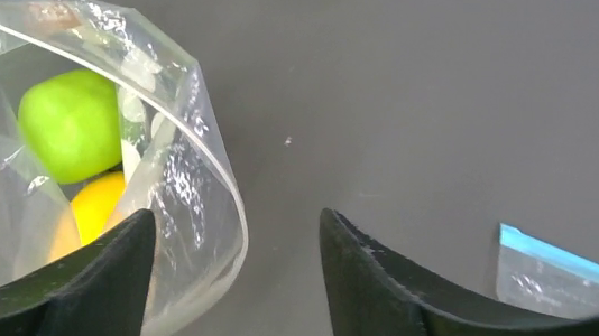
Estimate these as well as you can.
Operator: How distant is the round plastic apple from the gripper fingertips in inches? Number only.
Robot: 6.9
